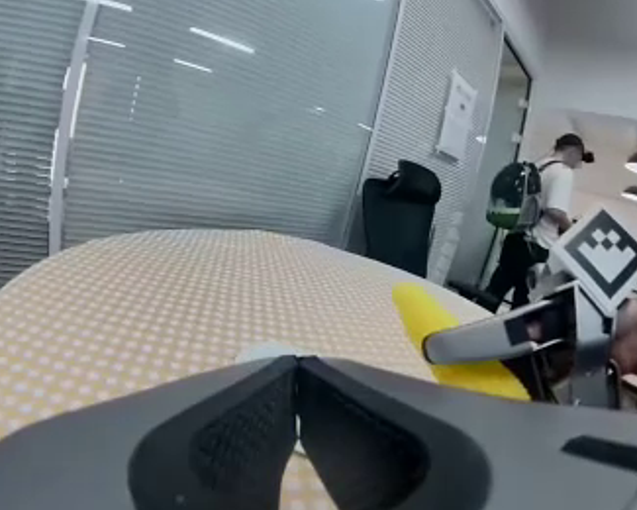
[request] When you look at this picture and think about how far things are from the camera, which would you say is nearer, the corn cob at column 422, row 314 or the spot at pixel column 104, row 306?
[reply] The corn cob at column 422, row 314.
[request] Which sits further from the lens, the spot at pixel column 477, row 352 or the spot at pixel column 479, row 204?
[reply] The spot at pixel column 479, row 204.
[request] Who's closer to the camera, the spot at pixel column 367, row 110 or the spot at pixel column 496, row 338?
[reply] The spot at pixel column 496, row 338.
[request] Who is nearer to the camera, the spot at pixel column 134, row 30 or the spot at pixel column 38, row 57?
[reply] The spot at pixel column 38, row 57.
